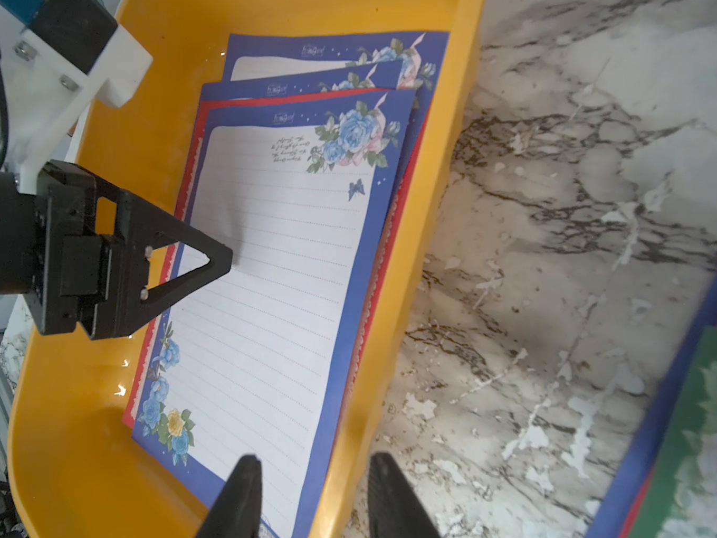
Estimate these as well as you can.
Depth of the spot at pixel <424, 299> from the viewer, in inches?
7.4
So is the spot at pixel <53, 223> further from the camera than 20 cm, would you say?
No
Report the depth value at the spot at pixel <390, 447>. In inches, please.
7.2
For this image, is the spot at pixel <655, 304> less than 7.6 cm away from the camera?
No
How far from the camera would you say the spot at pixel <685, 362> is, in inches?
5.8
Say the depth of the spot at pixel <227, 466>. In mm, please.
209
